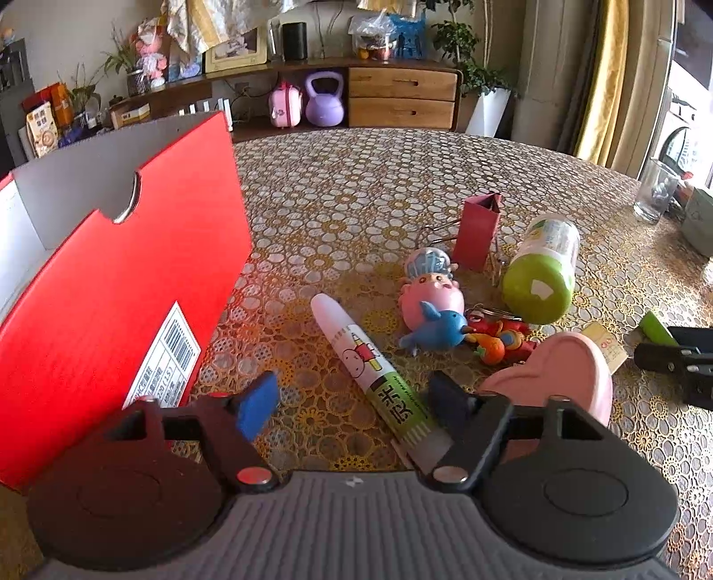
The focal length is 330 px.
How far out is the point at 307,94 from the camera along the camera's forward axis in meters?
1.295

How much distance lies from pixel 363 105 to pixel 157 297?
144.4 cm

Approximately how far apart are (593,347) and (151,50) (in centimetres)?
195.5

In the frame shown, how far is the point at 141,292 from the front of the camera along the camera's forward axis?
0.377 ft

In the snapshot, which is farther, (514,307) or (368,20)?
(368,20)

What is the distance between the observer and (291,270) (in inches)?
8.77

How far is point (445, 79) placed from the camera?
1.218 meters

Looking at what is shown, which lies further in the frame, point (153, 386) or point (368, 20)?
point (368, 20)

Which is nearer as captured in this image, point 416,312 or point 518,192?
point 416,312

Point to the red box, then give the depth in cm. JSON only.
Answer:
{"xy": [111, 285], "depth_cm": 9.6}

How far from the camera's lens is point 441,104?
51.36 inches

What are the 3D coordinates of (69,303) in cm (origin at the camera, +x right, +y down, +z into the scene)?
(-8.7, 0.2, 7.5)

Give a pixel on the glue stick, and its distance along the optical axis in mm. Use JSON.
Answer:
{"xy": [370, 366], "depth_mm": 152}

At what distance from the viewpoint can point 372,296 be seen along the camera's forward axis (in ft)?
0.676

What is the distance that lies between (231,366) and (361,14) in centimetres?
174.1

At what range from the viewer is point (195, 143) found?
139 millimetres

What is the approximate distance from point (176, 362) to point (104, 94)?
2089mm

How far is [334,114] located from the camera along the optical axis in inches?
51.91

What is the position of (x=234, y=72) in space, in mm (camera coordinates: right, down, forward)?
(-542, -1014, 1196)
